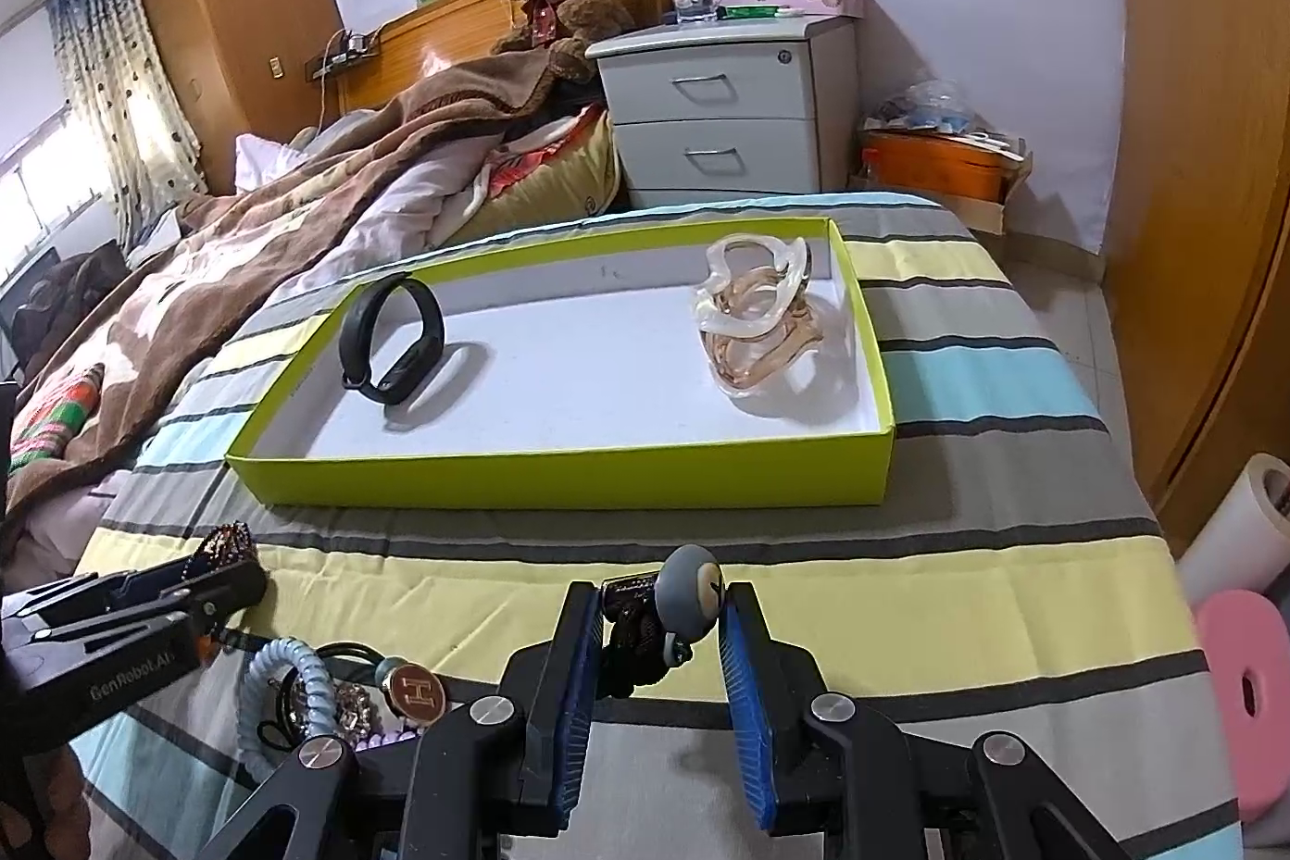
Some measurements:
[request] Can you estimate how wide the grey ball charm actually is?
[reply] 13mm
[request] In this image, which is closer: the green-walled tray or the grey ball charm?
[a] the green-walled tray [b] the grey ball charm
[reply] [b]
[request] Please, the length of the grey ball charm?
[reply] 24mm
